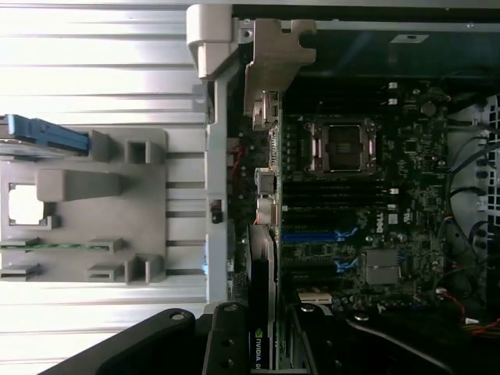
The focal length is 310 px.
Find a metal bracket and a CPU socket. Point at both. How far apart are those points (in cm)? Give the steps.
Metal bracket: at (280, 56), depth ≈ 11.5 cm
CPU socket: at (342, 148), depth ≈ 40.2 cm
Offset in the image plane ≈ 11.0 cm
Depth offset = 40.2 − 11.5 = 28.7 cm
Distance = √(offset in the image plane² + depth offset²) = √(11.0² + 28.7²) = 30.7 cm
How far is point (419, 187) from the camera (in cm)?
41.0
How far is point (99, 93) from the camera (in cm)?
41.3
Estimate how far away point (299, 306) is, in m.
0.11
